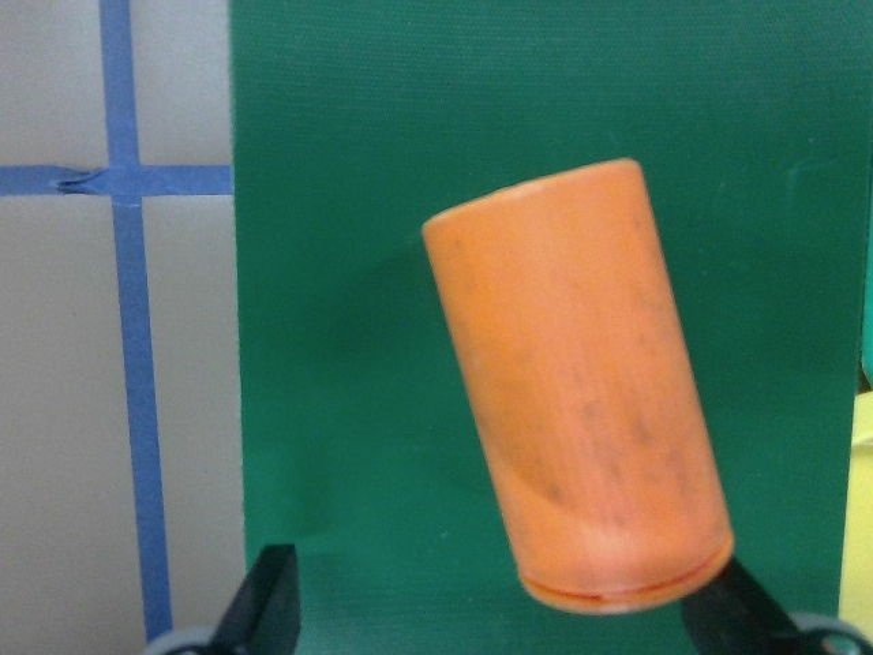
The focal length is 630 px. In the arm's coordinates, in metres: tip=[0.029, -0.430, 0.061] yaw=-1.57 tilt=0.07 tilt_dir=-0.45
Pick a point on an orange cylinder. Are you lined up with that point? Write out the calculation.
Orange cylinder: pixel (550, 272)
Going straight down, the gripper lands at: (485, 556)
Error right in the picture ≈ 0.009 m
Error up in the picture ≈ 0.070 m
Picture right, in the arm's axes = (cos(yaw), sin(yaw)) = (cos(-1.57), sin(-1.57)) = (0.001, -1.000)
Picture up, in the arm's axes = (-sin(yaw), cos(yaw)) = (1.000, 0.001)
Move = error right × picture right + error up × picture up = 0.009 × (0.001, -1.000) + 0.070 × (1.000, 0.001) = (0.070, -0.009) m
Target = tip + move = (0.029, -0.430) + (0.070, -0.009) = (0.099, -0.439) m
Distance to move = √(0.070² + (-0.009)²) = 0.071 m
Lined up (within 0.02 m)? 0.071 ≥ 0.02, so no
